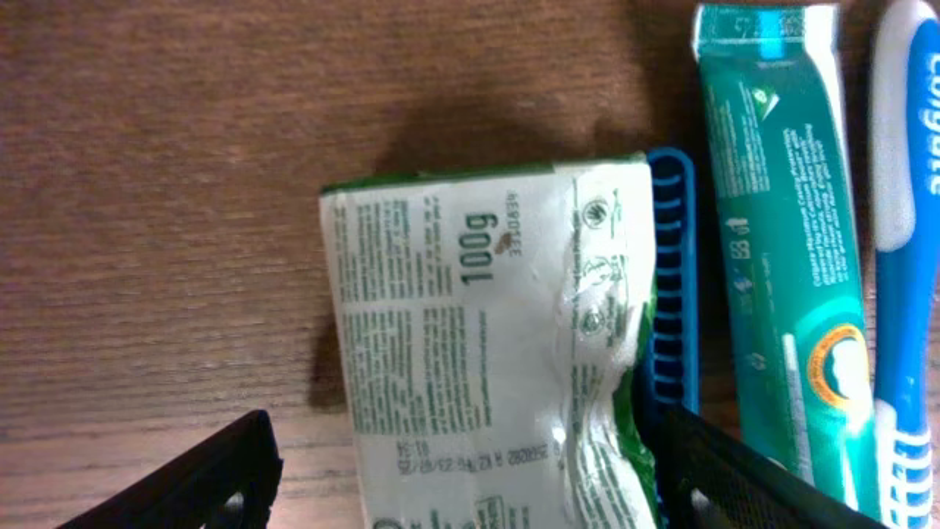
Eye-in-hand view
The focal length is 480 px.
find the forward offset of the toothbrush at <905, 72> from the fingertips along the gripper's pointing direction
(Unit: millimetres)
27 mm

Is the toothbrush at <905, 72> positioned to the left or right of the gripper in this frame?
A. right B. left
A

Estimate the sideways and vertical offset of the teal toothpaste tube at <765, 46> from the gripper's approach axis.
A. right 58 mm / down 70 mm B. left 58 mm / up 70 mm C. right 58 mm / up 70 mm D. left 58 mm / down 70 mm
C

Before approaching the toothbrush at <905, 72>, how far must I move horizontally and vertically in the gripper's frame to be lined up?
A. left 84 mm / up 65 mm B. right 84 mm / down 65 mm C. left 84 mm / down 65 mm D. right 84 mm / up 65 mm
D

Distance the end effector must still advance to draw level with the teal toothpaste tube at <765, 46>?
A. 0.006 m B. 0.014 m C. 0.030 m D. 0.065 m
C

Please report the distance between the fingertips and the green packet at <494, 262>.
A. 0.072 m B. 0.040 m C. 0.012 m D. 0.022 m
B

